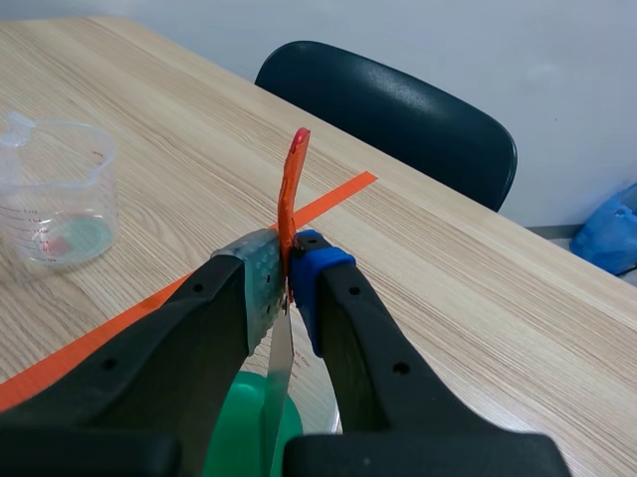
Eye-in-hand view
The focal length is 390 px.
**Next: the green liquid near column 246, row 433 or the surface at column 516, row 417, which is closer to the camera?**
green liquid near column 246, row 433

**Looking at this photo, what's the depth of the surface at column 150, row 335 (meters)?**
0.070

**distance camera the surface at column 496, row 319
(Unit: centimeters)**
34.7

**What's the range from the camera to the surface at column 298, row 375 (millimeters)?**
270

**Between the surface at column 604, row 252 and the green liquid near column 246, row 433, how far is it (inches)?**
67.8

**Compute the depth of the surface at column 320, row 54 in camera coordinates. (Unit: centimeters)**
60.9

